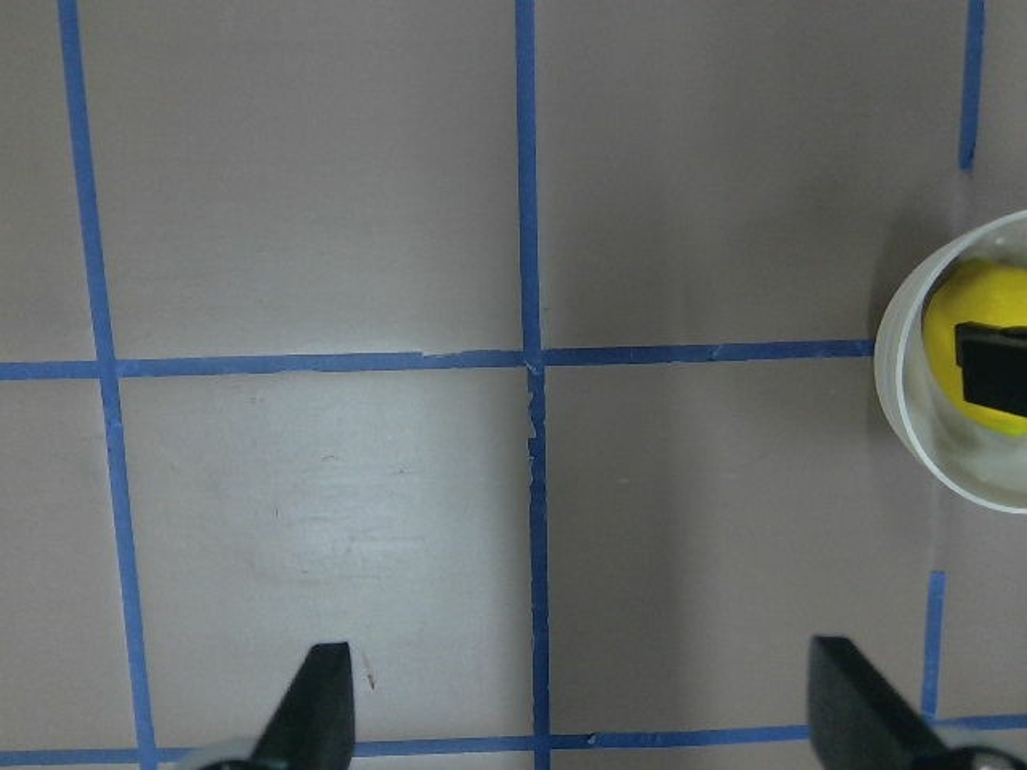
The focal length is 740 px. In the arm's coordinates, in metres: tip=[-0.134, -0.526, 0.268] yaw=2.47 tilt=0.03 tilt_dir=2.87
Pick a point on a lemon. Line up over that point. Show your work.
Lemon: pixel (986, 292)
Where the gripper would land: (528, 441)
Offset right in the picture ≈ 0.232 m
Offset up in the picture ≈ 0.080 m
Picture right, in the arm's axes = (cos(yaw), sin(yaw)) = (cos(2.47), sin(2.47)) = (-0.783, 0.622)
Picture up, in the arm's axes = (-sin(yaw), cos(yaw)) = (-0.622, -0.783)
Move = offset right × picture right + offset up × picture up = 0.232 × (-0.783, 0.622) + 0.080 × (-0.622, -0.783) = (-0.231, 0.082) m
Goal = tip + move = (-0.134, -0.526) + (-0.231, 0.082) = (-0.365, -0.444) m
Length of the move = √((-0.231)² + 0.082²) = 0.245 m
Lined up to begin with (within 0.02 m)? 0.245 ≥ 0.02, so no
